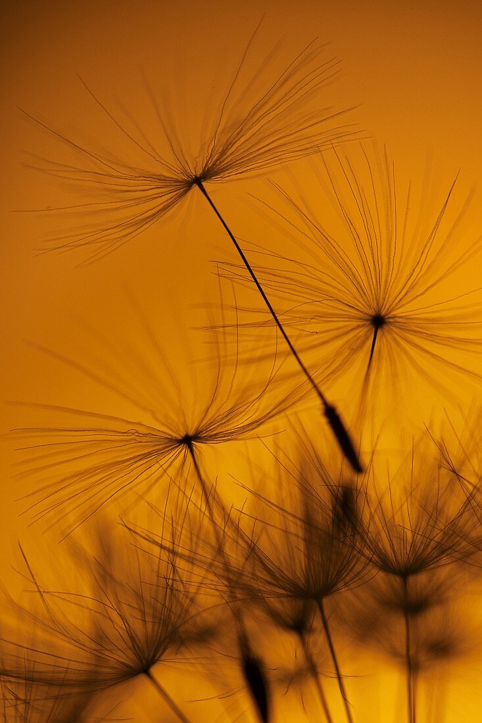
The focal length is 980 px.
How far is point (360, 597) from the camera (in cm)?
3.3
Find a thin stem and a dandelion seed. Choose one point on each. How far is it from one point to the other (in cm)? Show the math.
Thin stem: pixel (321, 397), depth ≈ 3.5 cm
Dandelion seed: pixel (221, 160), depth ≈ 3.8 cm
Offset in the image plane ≈ 1.0 cm
Depth offset = 3.8 − 3.5 = 0.3 cm
Total distance = √(offset in the image plane² + depth offset²) = √(1.0² + 0.3²) = 1.0 cm
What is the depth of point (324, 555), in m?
0.033
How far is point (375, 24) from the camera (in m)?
0.039
